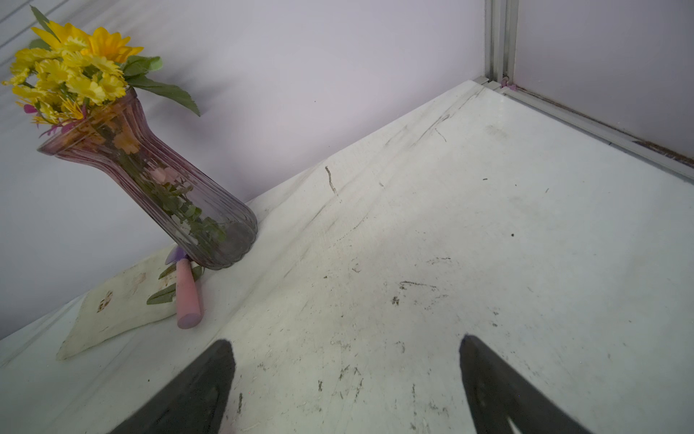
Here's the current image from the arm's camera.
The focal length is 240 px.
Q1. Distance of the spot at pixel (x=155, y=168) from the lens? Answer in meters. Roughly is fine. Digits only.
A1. 0.27

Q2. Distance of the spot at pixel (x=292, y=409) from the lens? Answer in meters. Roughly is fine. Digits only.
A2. 0.21

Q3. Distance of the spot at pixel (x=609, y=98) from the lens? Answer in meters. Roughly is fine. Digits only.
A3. 0.30

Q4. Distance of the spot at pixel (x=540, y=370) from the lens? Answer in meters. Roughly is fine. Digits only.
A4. 0.17

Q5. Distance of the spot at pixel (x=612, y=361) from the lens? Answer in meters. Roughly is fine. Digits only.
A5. 0.16

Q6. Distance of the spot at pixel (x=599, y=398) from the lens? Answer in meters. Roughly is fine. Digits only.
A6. 0.15

